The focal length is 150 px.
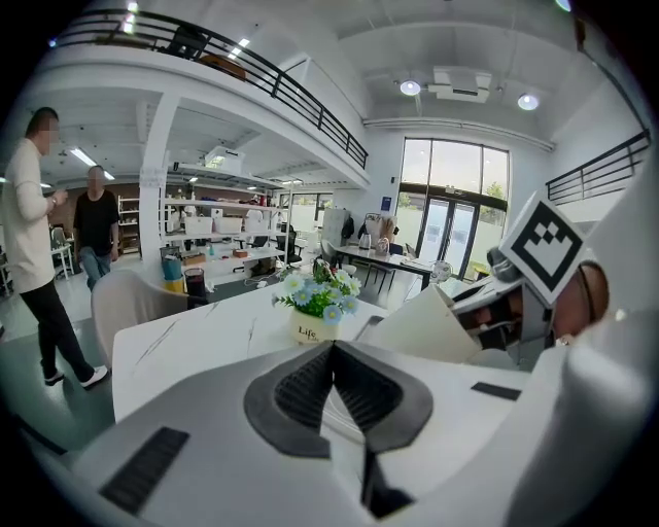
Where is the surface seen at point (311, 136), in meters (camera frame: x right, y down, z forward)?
(-0.337, -2.359, 2.389)

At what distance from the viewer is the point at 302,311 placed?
0.32 m

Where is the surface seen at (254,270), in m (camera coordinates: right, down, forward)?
(-1.321, 0.110, 2.590)

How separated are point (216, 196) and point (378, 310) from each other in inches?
287.83

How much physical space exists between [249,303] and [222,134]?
360.2 cm

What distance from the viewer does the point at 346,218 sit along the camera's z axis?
16.945ft

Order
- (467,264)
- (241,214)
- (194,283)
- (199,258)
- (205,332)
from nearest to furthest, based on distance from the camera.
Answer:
(205,332), (194,283), (199,258), (467,264), (241,214)

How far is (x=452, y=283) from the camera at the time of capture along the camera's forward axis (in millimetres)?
3628

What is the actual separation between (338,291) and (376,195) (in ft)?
17.36

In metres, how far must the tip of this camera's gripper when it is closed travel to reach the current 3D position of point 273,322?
0.34

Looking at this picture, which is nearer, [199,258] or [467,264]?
[199,258]

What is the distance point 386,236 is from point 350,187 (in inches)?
85.08

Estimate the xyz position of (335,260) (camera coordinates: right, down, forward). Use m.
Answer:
(0.064, -0.036, 1.850)

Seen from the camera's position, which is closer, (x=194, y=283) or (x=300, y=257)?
(x=194, y=283)

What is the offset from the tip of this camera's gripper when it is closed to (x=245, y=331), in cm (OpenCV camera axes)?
(-21.1, 11.1, 22.1)

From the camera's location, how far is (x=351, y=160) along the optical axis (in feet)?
11.81

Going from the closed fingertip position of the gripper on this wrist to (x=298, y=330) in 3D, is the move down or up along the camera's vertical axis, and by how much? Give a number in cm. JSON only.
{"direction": "down", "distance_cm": 9.8}

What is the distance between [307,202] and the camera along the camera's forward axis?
6524mm

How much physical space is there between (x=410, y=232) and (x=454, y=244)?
56.77 inches

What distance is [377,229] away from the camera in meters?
4.73

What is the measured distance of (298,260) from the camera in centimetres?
338.6

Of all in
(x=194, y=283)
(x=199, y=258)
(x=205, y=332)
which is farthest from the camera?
(x=199, y=258)

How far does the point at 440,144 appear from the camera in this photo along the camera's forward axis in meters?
3.59

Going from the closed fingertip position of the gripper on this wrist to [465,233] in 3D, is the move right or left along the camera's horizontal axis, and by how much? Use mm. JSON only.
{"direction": "right", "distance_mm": 4089}

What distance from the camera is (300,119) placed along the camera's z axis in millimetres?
2033

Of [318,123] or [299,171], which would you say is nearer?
[318,123]

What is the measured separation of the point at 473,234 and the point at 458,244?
546 millimetres
